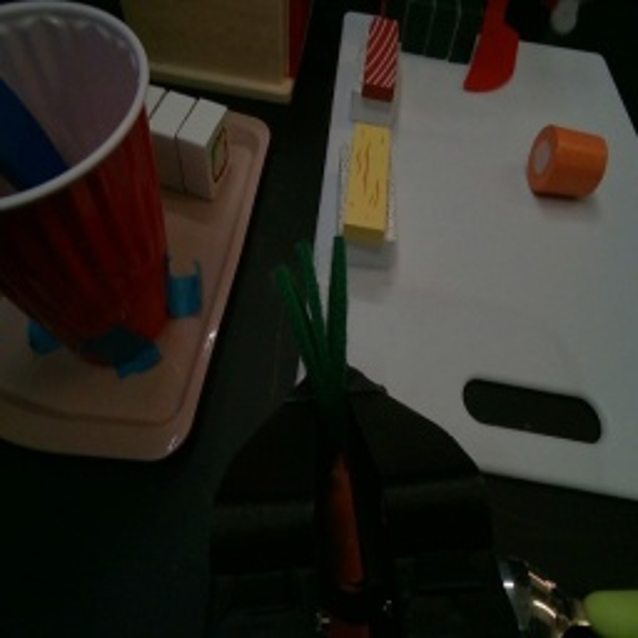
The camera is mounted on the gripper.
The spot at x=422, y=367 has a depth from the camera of 0.227 meters.
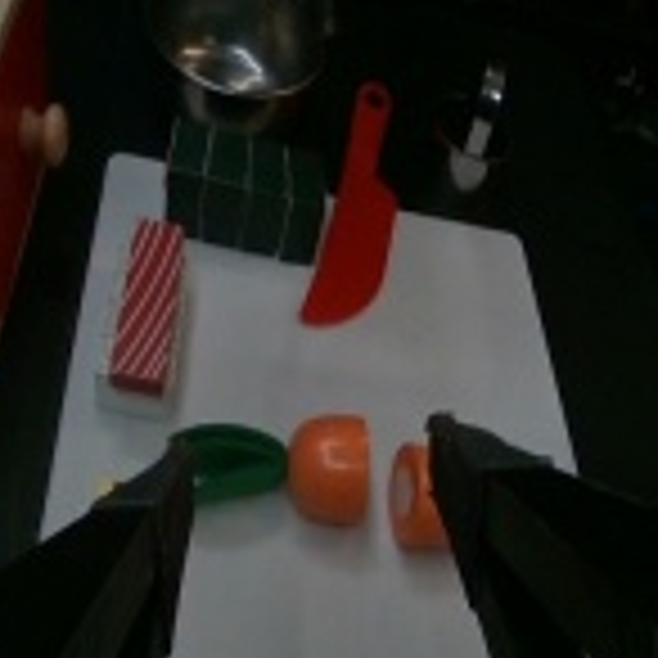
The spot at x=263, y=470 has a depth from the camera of 0.311 meters.
